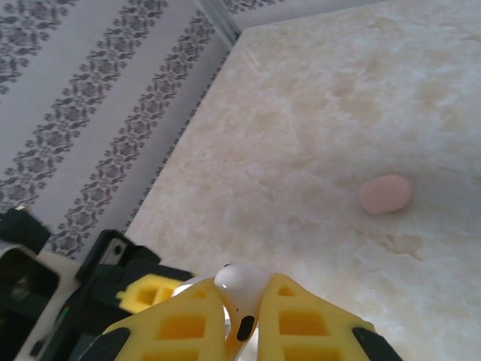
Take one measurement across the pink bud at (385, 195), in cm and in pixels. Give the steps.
Physical size ≈ 4.4 cm
Edges: (381, 177), (389, 212)
Size in the image = √((389 − 381)² + (212 − 177)²) = 36 px
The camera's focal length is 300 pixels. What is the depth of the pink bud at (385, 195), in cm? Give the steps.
Distance = focal length × physical size / size in the image = 300 × 4.4 / 36 = 36.7 cm
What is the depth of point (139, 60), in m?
0.66
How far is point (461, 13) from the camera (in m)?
0.43
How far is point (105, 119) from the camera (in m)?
0.64
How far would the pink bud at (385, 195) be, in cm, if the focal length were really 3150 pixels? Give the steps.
Distance = focal length × physical size / size in the image = 3150 × 4.4 / 36 = 385.0 cm
